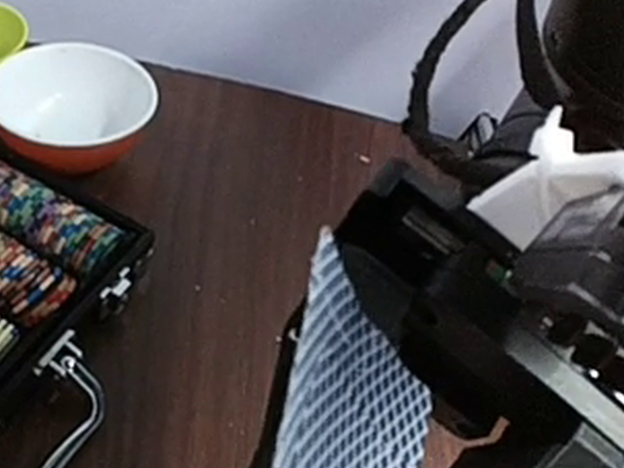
### Which is closer to the camera if you compare point x=143, y=359 and point x=470, y=38?
Point x=143, y=359

### Which is closer to the camera if you compare point x=19, y=188 and point x=454, y=205?
Point x=454, y=205

### Which is closer to the camera if you compare point x=338, y=400 and point x=116, y=431?
Point x=338, y=400

### Tell me the distance from the viewpoint to point x=161, y=396.
Around 14.5 inches

